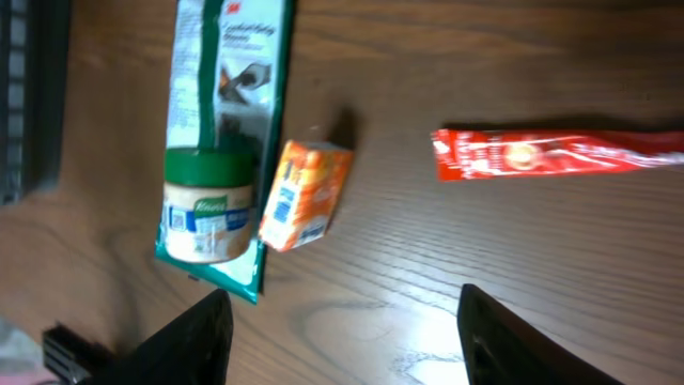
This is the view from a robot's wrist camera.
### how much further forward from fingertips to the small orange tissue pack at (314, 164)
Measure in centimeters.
Close to 13.6 centimeters.

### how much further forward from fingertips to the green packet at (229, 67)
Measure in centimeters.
Close to 23.4 centimeters.

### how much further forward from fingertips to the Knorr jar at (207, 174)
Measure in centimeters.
Close to 15.7 centimeters.

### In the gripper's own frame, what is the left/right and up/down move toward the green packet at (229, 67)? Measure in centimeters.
You'd move 9.4 centimeters to the left and 4.4 centimeters up.

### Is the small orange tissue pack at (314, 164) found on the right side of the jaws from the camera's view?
no

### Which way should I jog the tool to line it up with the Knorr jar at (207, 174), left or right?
That's left.

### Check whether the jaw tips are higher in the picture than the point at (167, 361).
Yes.

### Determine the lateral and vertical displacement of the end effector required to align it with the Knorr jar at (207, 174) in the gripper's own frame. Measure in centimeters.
In the gripper's frame, pointing the fingers straight at the Knorr jar at (207, 174) calls for a shift of 9.4 centimeters to the left and 2.1 centimeters down.

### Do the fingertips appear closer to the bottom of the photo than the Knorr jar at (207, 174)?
Yes.

